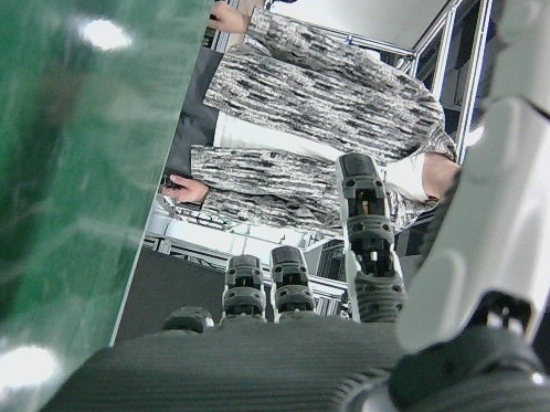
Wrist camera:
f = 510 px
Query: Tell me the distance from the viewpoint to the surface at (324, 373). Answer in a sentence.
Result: Measured from the camera, the surface at (324, 373) is 3.6 inches away.
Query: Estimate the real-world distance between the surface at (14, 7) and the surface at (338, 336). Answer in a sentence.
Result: distance from the surface at (14, 7) to the surface at (338, 336) is roughly 3.7 inches
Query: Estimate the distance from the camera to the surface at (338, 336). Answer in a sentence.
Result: The surface at (338, 336) lies at roughly 4.1 inches from the camera.
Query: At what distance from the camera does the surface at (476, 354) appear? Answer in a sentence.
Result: Relative to the camera, the surface at (476, 354) sits at a depth of 3.2 inches.
